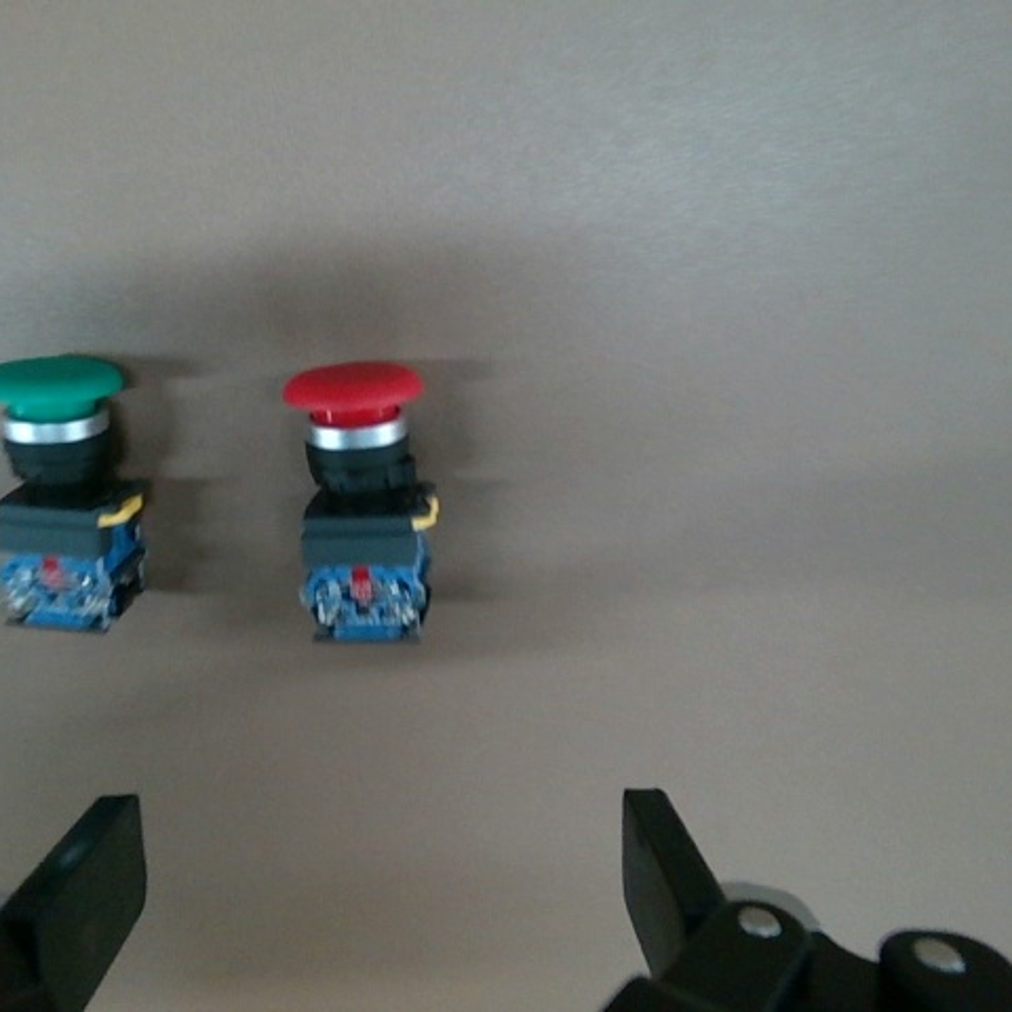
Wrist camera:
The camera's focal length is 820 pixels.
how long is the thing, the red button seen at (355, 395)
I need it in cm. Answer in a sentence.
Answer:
From one end to the other, the red button seen at (355, 395) is roughly 3.7 cm.
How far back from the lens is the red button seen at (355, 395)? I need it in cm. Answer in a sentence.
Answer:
The distance from the camera to the red button seen at (355, 395) is 21.9 cm.
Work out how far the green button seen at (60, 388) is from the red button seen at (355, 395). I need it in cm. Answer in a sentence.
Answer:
The estimated distance from the red button seen at (355, 395) to the green button seen at (60, 388) is 8.5 cm.
